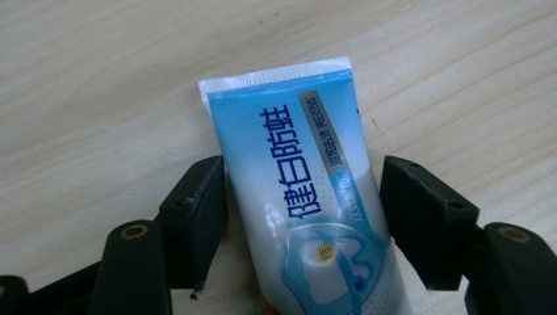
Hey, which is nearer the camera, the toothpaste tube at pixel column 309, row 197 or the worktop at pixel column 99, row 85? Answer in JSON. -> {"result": "toothpaste tube"}
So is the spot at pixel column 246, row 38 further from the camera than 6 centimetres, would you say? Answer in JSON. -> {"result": true}
